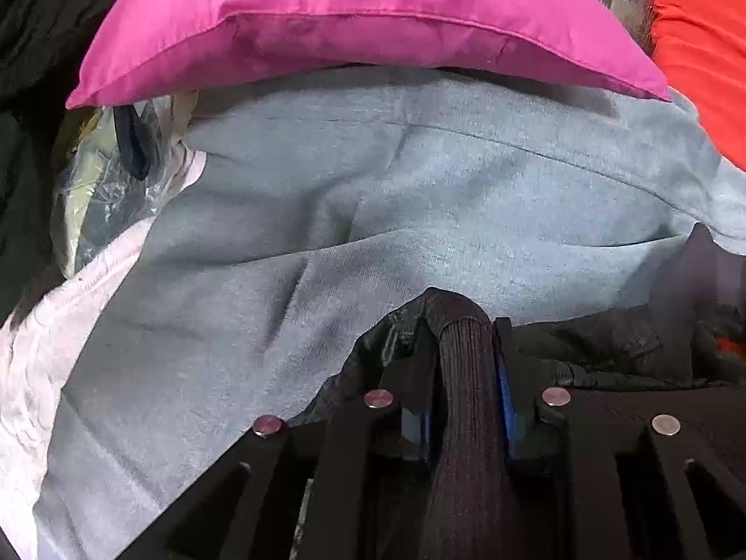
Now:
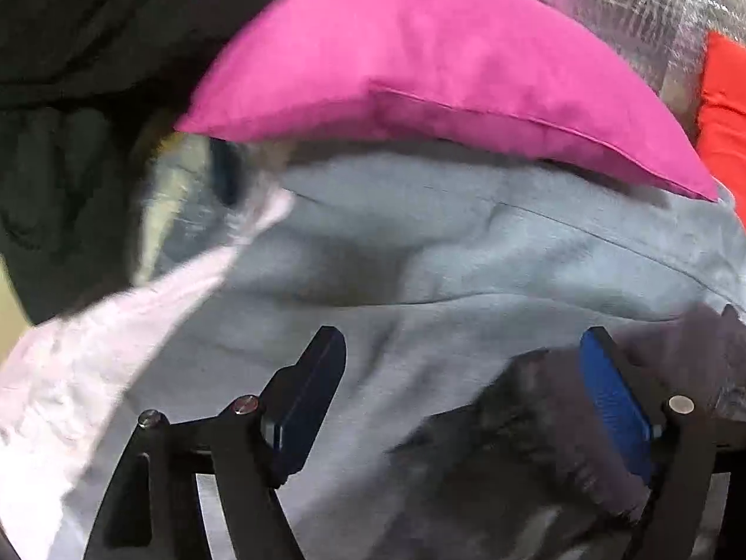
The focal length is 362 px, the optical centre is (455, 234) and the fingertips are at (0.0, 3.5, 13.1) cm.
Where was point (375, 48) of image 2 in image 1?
out of view
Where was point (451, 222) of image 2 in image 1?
[357, 153]
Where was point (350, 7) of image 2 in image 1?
out of view
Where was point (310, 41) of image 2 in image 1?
out of view
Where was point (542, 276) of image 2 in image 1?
[466, 203]
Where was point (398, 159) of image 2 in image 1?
[296, 95]
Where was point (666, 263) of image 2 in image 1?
[618, 178]
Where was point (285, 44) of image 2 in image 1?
out of view
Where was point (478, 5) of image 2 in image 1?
out of view
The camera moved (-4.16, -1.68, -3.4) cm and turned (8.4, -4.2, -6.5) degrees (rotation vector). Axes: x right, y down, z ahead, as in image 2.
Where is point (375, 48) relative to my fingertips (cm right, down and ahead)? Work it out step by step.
Same point in image 1: out of view, so can't triangulate
Depth ≈ 18.7 cm
Right of the camera ≈ -4.7 cm
Down from the camera ≈ -10.8 cm
Offset = (right, down, depth) - fingertips = (-4.7, -10.8, 18.7) - (0.0, 3.5, 13.1) = (-4.7, -14.3, 5.6) cm
Between the fingers? no
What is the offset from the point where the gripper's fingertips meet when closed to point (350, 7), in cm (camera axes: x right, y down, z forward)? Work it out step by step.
Same point in image 1: out of view, so can't triangulate
Depth ≈ 18.8 cm
Right of the camera ≈ -6.6 cm
Down from the camera ≈ -14.2 cm
Offset = (right, down, depth) - fingertips = (-6.6, -14.2, 18.8) - (0.0, 3.5, 13.1) = (-6.6, -17.7, 5.7) cm
Between the fingers? no
